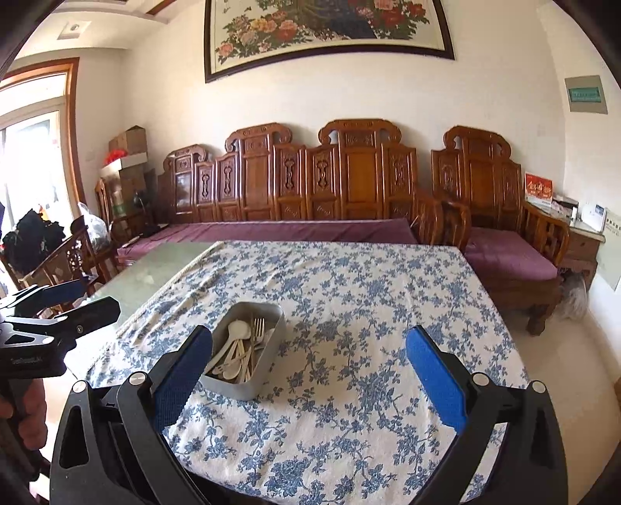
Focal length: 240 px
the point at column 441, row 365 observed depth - 0.078 m
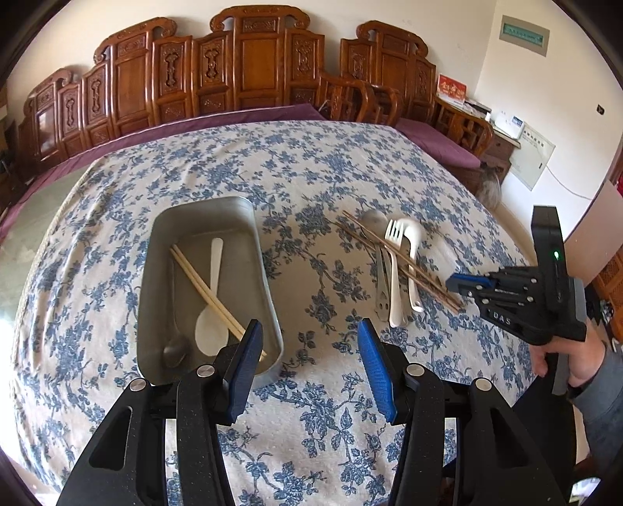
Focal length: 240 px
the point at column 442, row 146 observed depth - 0.939 m
